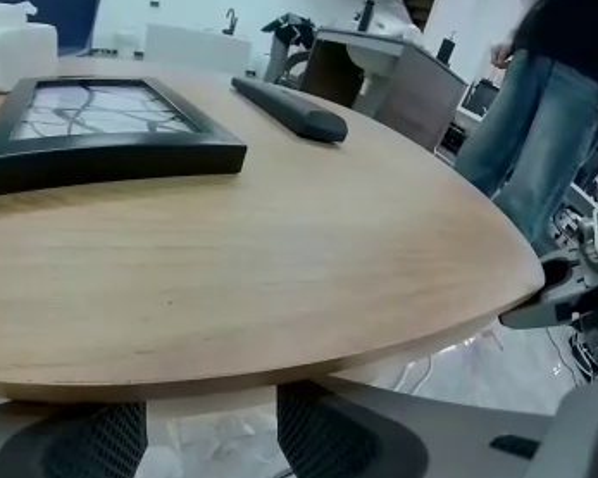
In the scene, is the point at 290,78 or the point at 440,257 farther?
the point at 290,78

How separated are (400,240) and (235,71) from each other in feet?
6.619

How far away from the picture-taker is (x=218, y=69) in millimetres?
1607

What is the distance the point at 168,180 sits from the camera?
3.65 inches

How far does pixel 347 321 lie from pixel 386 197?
0.389ft

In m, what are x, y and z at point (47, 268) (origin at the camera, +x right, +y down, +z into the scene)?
(-0.061, 0.007, 0.044)

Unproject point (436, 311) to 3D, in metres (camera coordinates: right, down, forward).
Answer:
(0.056, 0.028, 0.103)

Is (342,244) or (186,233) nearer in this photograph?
(186,233)

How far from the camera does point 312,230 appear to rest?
0.352ft

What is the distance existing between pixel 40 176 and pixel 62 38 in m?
1.099

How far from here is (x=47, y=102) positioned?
0.088 m

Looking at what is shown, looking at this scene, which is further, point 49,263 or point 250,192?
point 250,192

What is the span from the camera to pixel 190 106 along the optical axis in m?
0.137

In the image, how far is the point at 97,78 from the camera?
0.444 ft

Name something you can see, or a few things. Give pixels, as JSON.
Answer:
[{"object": "person", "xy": [576, 25]}]

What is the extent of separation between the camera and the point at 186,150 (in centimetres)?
9.3

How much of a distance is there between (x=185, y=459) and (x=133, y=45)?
19.053 feet

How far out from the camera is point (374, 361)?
0.081 m
